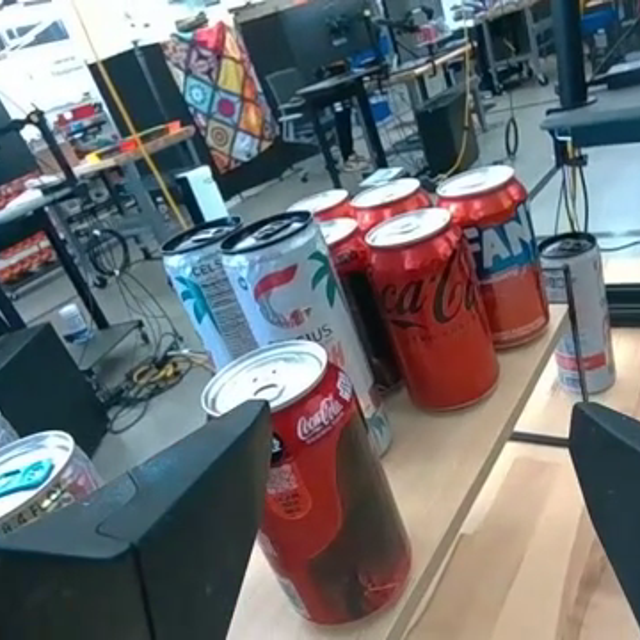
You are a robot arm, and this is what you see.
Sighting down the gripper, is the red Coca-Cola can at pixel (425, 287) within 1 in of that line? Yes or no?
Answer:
no
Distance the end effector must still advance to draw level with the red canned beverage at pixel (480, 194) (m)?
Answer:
about 0.292 m
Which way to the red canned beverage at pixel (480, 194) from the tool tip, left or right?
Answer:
right
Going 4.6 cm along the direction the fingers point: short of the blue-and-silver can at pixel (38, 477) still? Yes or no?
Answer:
yes
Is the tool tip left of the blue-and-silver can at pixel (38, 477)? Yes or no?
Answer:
no
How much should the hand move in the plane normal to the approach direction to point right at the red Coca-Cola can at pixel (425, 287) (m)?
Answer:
right 0.022 m; down 0.039 m
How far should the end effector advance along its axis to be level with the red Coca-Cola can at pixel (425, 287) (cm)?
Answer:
about 22.9 cm
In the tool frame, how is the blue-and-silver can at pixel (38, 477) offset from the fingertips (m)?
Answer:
left 0.125 m; down 0.062 m; forward 0.071 m
